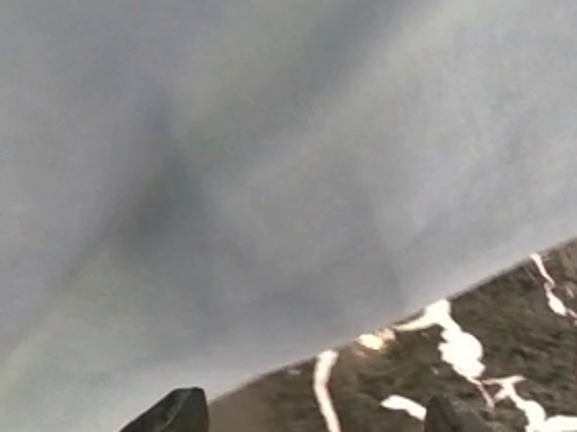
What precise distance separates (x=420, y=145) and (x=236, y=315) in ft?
0.18

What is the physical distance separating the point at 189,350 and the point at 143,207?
36 millimetres

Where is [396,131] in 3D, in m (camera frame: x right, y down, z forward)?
(0.020, -0.016, 0.153)

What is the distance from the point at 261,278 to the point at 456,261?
1.59 inches

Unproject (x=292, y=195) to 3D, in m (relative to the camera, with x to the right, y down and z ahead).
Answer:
(0.001, -0.004, 0.160)

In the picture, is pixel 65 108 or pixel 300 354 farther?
pixel 300 354

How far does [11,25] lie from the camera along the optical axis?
148 mm

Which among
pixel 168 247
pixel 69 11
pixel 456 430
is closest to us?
pixel 456 430

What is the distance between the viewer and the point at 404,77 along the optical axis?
14.9 centimetres

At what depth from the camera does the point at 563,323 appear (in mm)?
172

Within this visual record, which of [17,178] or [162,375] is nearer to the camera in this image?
[17,178]

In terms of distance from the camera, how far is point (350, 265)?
167 millimetres

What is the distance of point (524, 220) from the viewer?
0.16m

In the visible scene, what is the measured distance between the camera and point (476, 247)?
0.16 m

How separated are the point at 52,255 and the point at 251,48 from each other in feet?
0.20

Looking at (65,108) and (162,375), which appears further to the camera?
(162,375)

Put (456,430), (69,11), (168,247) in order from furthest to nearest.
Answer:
(168,247)
(69,11)
(456,430)

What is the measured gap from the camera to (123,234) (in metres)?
0.17

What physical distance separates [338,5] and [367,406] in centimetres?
9.2

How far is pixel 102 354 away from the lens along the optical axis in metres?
0.18

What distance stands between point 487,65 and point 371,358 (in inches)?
2.73

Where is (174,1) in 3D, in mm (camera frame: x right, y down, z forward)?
(-19, -36, 144)

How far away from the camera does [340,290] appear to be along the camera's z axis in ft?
0.56
